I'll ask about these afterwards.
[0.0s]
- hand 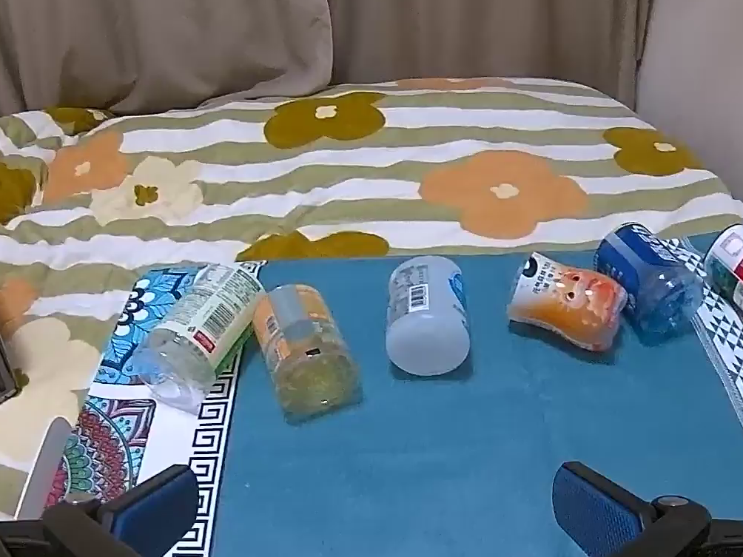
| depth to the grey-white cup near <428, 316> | 0.375 meters |
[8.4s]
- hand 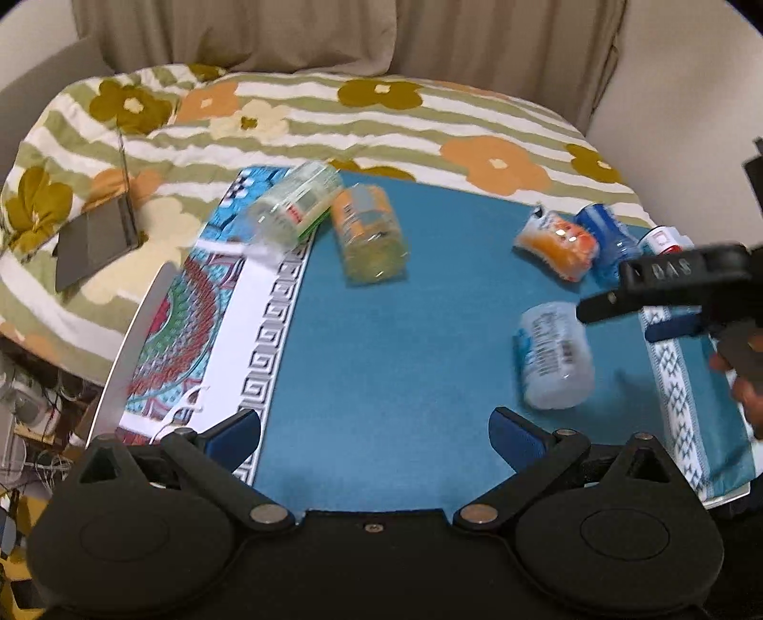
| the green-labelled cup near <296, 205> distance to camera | 0.306 meters |
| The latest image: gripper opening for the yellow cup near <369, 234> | 0.055 meters |
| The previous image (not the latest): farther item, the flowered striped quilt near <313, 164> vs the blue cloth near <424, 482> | the flowered striped quilt |
